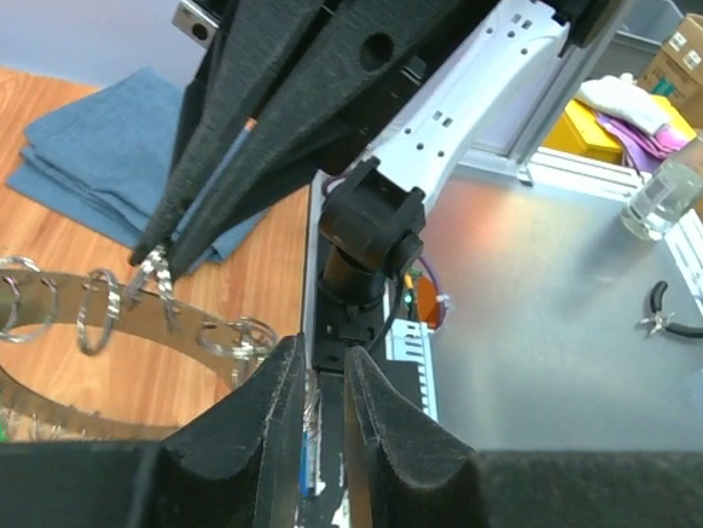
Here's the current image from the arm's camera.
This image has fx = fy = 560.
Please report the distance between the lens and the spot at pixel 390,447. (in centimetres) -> 7.6 centimetres.
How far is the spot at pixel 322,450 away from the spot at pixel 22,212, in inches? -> 14.4 inches.
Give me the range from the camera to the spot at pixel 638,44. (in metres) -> 1.877 metres.
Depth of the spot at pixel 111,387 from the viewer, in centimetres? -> 44.0 centimetres.
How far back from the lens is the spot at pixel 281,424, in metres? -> 0.087 metres.
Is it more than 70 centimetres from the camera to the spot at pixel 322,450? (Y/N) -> N.
